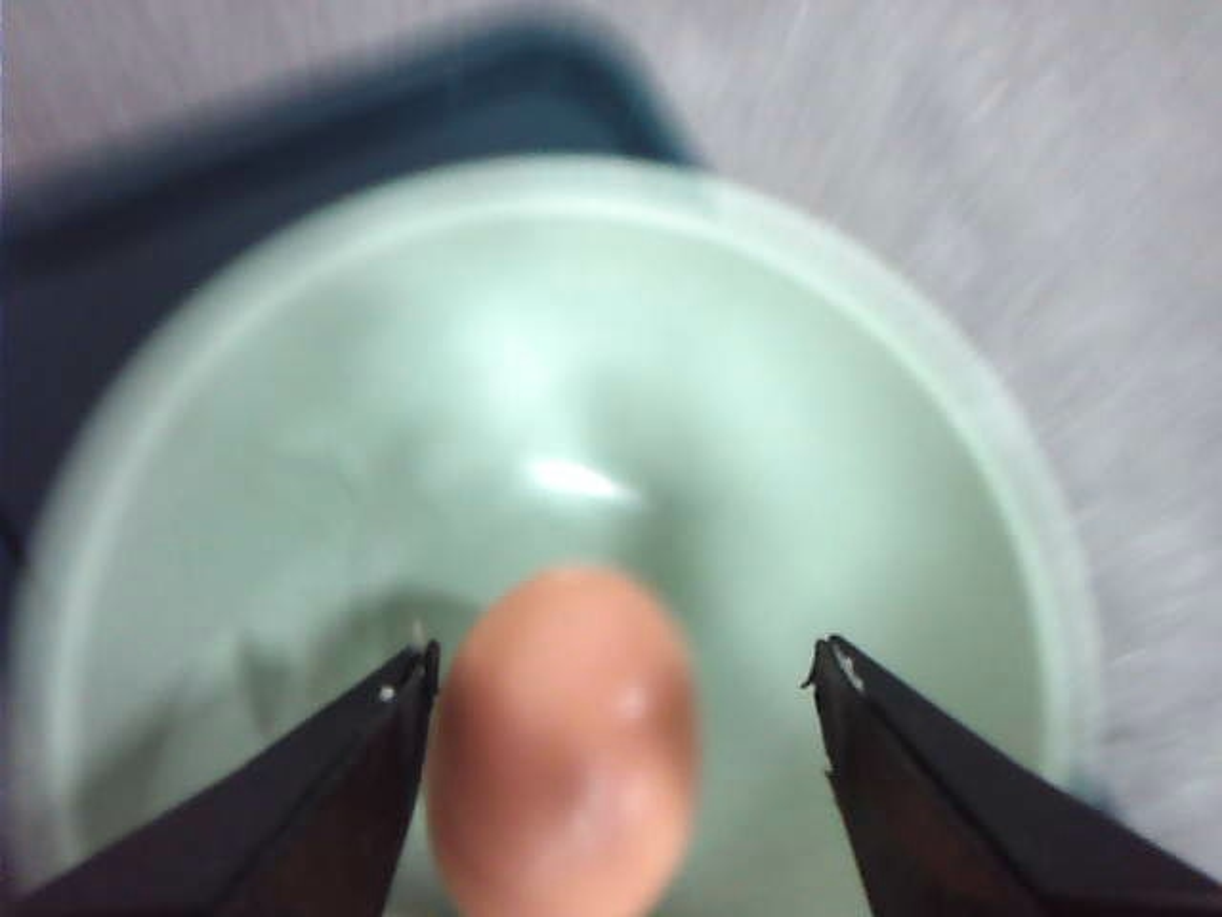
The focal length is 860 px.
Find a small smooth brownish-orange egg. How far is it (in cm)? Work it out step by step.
Pixel: (562, 746)
Opposite edges: (430, 742), (697, 742)
Apparent size = 697 - 430 = 267 px
Actual size ≈ 3.6 cm
Distance = focal length · actual size / apparent size = 860 · 3.6 / 267 = 11.6 cm
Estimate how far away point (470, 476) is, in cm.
16.8
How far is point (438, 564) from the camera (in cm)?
16.7
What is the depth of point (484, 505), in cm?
17.1
